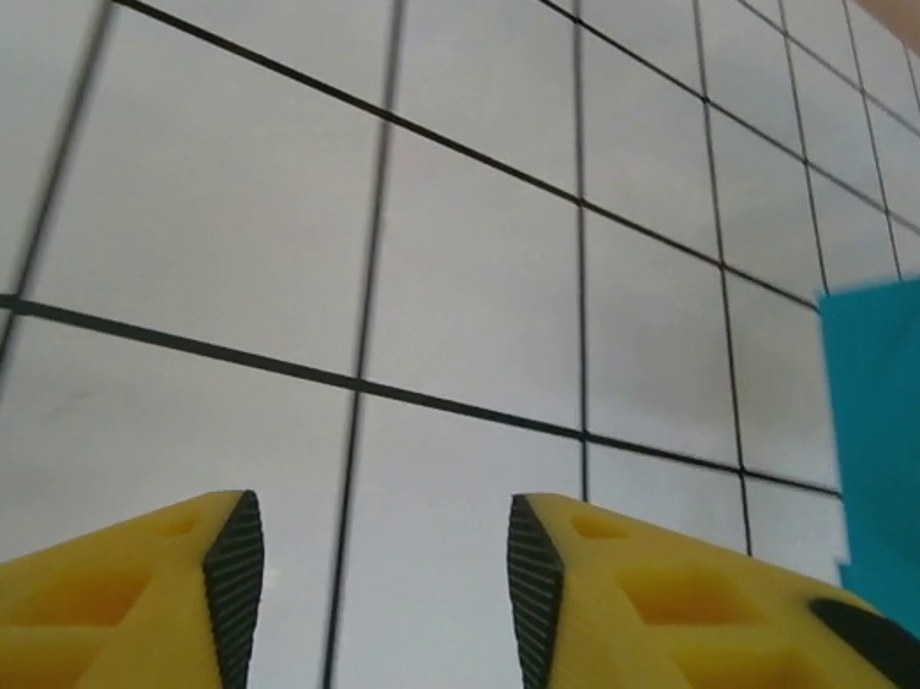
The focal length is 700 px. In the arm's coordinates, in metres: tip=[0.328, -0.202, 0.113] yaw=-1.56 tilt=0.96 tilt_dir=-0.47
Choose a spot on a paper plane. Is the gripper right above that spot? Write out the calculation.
Paper plane: at (890, 443)
Going straight down, the gripper lands at: (155, 524)
Offset right in the picture ≈ 0.211 m
Offset up in the picture ≈ 0.025 m
Picture right, in the arm's axes = (cos(yaw), sin(yaw)) = (cos(-1.56), sin(-1.56)) = (0.011, -1.000)
Picture up, in the arm's axes = (-sin(yaw), cos(yaw)) = (1.000, 0.011)
Move = offset right × picture right + offset up × picture up = 0.211 × (0.011, -1.000) + 0.025 × (1.000, 0.011) = (0.027, -0.211) m
Goal = tip + move = (0.328, -0.202) + (0.027, -0.211) = (0.355, -0.413) m
Length of the move = √(0.027² + (-0.211)²) = 0.213 m
Lined up (within 0.02 m)? 0.213 ≥ 0.02, so no
